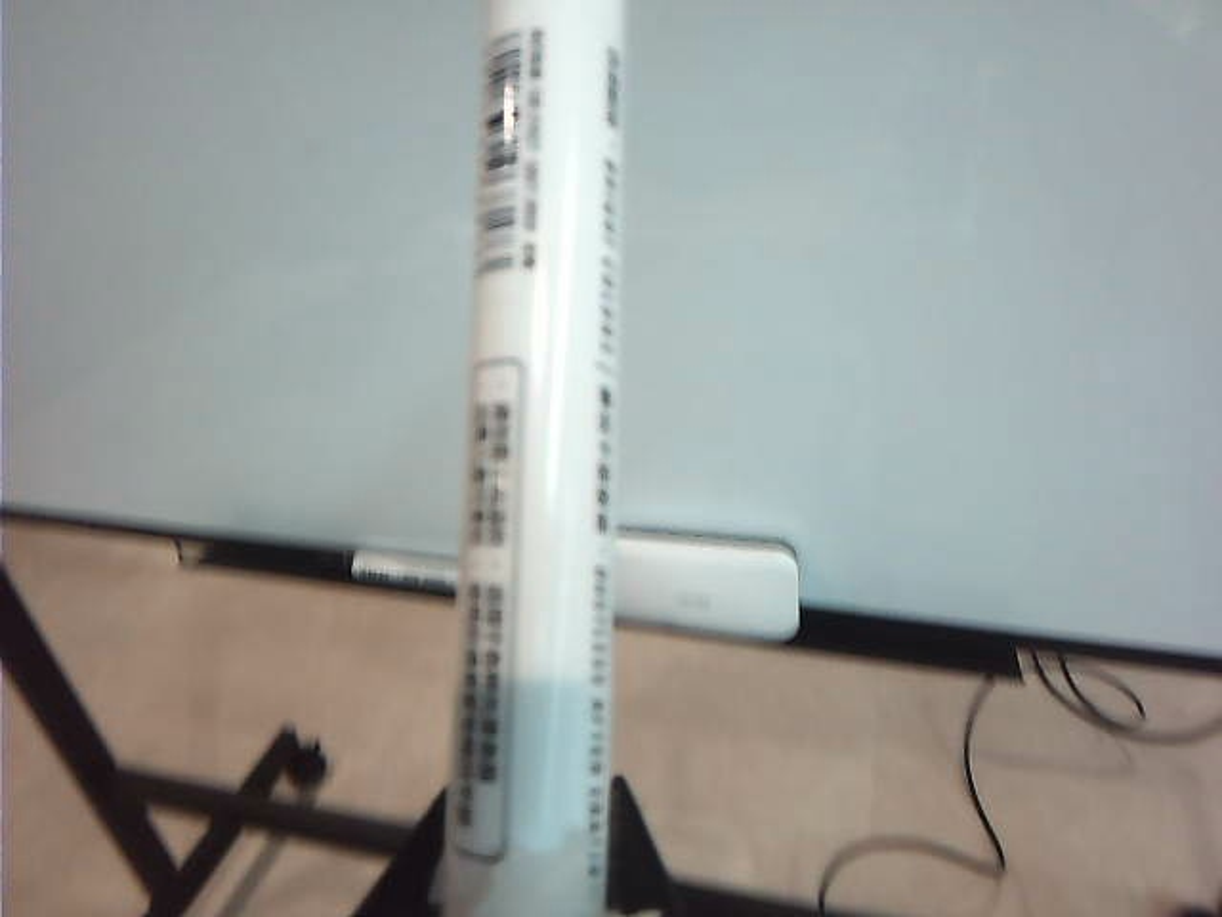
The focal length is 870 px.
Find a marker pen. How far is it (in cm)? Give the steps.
Location: (545, 383)
Edge pixels: (468, 456), (613, 461)
Apparent span = sqrt((613 - 468)^2 + (461 - 456)^2) = 145 px
Physical span: about 1.3 cm
Depth = focal length * physical span / apparent span = 870 * 1.3 / 145 = 7.8 cm
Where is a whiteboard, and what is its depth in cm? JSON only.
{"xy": [915, 285], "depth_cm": 43.0}
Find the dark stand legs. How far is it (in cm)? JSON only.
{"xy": [115, 801], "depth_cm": 98.7}
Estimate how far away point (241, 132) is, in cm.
49.7
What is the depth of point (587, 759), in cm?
7.7
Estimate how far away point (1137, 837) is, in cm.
109.7
